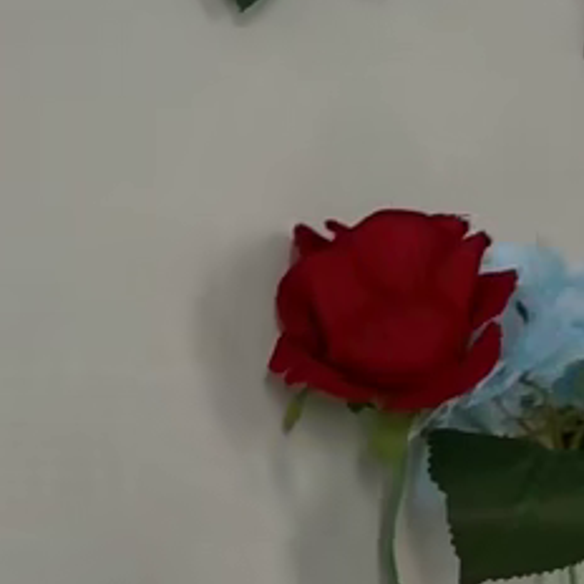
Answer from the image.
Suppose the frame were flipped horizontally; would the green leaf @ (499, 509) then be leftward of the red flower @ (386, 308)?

yes

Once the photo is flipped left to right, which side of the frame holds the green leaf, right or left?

left

